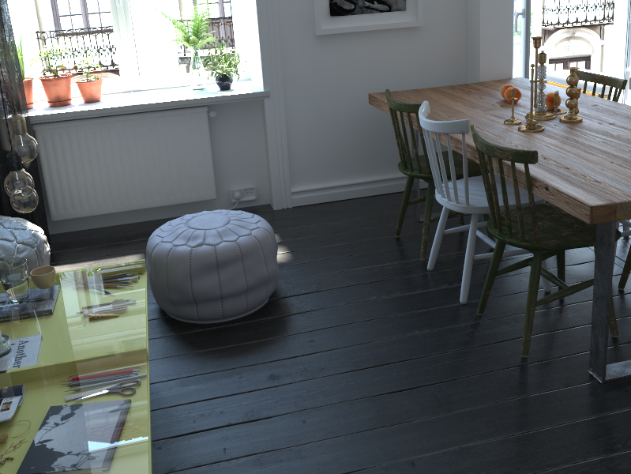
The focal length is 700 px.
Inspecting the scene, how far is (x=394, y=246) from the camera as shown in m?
3.77

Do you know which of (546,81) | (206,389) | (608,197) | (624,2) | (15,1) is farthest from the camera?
(546,81)

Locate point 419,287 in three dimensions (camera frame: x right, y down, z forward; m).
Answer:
(0.49, 0.23, 3.30)

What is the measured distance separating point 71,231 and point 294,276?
165 centimetres

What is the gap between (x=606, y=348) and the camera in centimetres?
246

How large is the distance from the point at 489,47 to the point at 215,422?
114 inches

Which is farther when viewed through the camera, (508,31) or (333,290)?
(508,31)

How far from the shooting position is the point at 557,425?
2.32m

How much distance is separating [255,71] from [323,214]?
1011mm

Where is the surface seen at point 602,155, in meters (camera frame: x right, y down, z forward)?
(1.10, -0.31, 2.64)

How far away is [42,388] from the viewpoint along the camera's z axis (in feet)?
34.1

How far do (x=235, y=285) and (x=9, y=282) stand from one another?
0.93 metres

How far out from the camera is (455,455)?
222 cm

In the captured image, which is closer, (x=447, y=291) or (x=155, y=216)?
(x=447, y=291)

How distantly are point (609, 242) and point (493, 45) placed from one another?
88.8 inches

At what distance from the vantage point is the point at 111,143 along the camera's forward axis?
410cm

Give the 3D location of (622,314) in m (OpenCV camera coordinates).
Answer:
(1.29, 0.32, 2.95)

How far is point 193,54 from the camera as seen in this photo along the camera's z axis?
4280 mm

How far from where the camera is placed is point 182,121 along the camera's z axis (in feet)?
13.6

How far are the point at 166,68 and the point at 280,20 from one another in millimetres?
891

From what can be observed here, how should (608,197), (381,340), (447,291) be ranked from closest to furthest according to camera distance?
1. (608,197)
2. (381,340)
3. (447,291)

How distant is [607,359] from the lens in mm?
2644

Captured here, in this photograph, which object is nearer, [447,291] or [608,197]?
[608,197]
